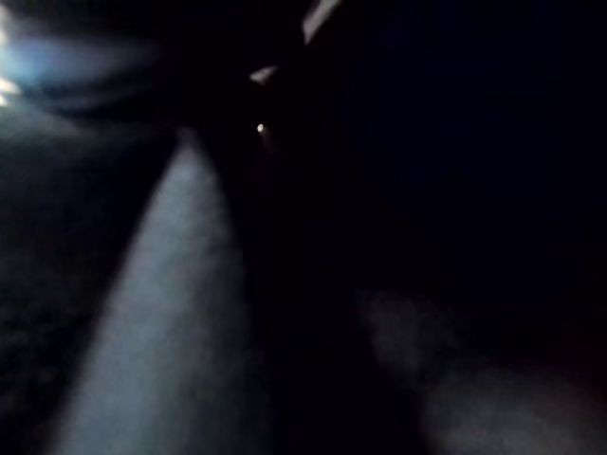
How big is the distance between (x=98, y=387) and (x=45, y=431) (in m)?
0.010

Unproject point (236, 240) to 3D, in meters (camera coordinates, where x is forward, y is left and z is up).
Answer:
(0.060, 0.010, 0.000)

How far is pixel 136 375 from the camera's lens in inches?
2.41

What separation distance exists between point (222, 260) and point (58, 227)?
2.7cm

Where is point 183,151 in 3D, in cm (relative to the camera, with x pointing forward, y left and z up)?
(6.2, 2.1, 1.9)

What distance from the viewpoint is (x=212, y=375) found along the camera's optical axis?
0.066 meters

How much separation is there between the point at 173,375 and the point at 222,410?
0.042 feet

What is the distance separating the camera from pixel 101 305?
5.0 centimetres

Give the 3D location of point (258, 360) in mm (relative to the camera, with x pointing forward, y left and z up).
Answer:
(56, 5, -22)

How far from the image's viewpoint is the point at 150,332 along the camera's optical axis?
0.061 metres

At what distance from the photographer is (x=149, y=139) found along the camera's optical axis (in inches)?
2.38

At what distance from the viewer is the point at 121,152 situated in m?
0.058

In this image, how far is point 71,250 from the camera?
0.151 ft

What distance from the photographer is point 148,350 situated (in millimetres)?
66

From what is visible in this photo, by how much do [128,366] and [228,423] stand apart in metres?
0.024

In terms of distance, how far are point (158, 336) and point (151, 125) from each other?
4.6 centimetres

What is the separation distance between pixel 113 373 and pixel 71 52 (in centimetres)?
5.8

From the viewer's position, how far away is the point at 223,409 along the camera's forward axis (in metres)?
0.062
